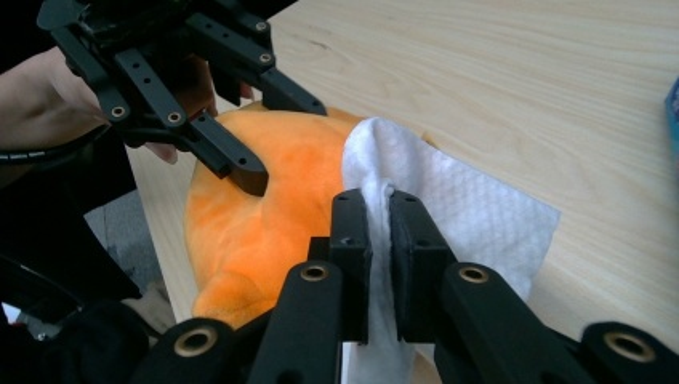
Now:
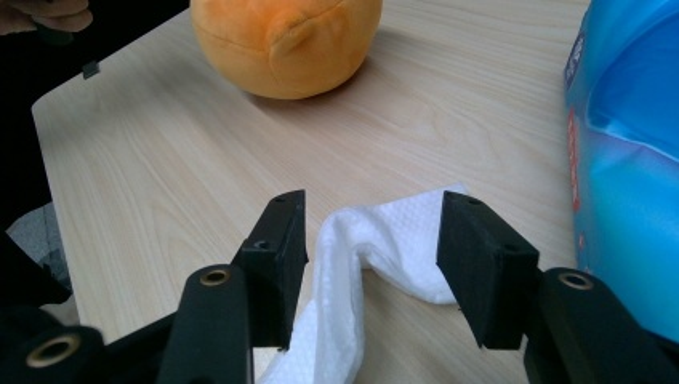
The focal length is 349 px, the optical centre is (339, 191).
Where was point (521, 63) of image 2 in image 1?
[611, 90]
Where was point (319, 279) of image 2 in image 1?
hidden
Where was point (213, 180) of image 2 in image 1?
hidden
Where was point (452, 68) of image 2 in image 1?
[534, 93]
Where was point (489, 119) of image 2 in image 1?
[579, 147]
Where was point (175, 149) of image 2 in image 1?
hidden
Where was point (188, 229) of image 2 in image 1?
hidden
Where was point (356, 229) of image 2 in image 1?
hidden
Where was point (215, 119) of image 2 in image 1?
hidden
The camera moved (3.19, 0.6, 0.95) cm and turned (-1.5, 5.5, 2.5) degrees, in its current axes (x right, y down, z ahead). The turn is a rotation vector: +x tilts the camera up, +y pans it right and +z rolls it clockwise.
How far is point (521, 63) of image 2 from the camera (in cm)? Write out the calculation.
Same point in image 1: (611, 90)
Lens distortion: small
Corrected for the turn = (611, 90) rotated by (1.5, -5.5, -2.5) degrees = (558, 77)
Disparity in x = 558 − 521 = 37 px
Pixels from centre = 558 − 339 = 219 px
Depth = (focal length × move right − pixels from centre × move ahead) ÷ disparity = (349 × 3.19 − 219 × 0.95) ÷ 37 = (1113.31 − 208.05) ÷ 37 = 905.26 ÷ 37 = 24.5 cm
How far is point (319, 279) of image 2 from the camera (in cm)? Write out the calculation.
Same point in image 1: hidden, so can't triangulate
Estimated depth ≈ 15.6 cm
